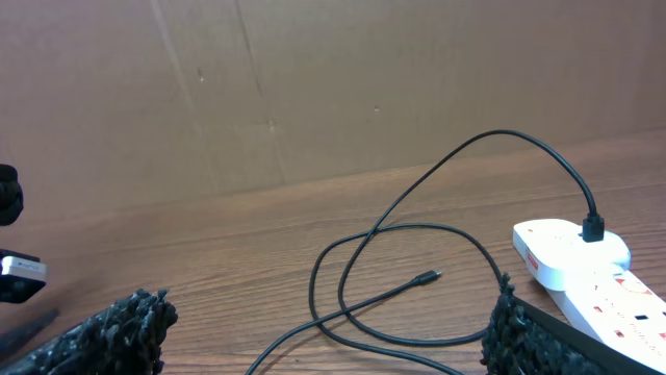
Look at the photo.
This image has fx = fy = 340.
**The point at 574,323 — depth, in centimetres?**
26.6

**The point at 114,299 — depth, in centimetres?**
43.5

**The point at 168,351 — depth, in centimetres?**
33.7

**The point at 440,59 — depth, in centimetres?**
54.6

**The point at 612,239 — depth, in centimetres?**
27.6

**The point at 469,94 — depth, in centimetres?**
56.4

